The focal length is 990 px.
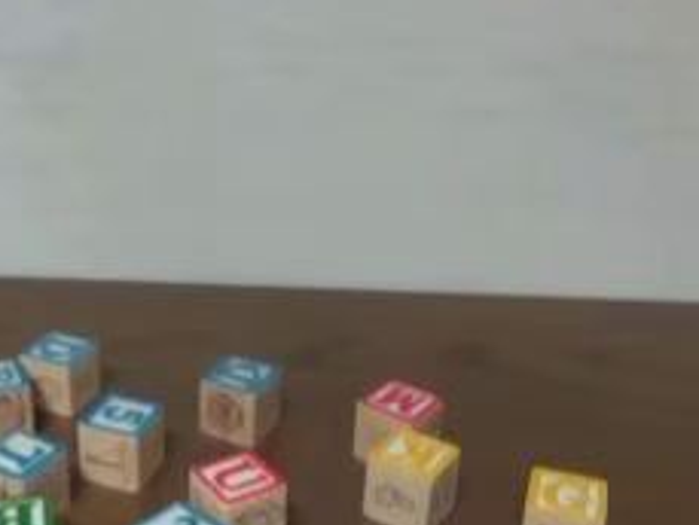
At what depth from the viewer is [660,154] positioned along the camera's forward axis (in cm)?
62.5

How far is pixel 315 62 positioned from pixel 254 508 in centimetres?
29.5

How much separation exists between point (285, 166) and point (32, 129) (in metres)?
0.159

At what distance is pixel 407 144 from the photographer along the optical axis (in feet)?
2.017

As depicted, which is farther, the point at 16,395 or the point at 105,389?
the point at 105,389

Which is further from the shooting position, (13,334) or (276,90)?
(276,90)

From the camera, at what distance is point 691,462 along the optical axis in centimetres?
49.3

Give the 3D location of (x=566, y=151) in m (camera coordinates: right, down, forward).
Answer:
(0.127, -0.066, 0.621)

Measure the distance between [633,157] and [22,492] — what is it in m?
0.412

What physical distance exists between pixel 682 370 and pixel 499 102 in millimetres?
185

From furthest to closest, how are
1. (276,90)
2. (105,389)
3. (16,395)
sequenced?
(276,90) → (105,389) → (16,395)

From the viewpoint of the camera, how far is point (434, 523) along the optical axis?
1.405 feet

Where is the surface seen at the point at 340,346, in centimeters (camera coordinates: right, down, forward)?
(-0.7, 4.9, 57.7)

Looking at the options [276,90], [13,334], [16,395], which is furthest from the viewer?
[276,90]

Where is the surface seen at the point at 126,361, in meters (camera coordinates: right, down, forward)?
(-0.125, 0.056, 0.543)

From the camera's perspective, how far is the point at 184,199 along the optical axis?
0.622 metres

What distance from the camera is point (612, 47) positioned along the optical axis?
597 mm

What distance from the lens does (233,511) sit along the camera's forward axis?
386 millimetres

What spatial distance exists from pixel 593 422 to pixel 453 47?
22.7 cm

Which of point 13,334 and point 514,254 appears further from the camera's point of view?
point 514,254

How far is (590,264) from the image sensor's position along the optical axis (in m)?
0.651

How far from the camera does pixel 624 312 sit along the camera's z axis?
64.6 cm

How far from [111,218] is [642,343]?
331 mm
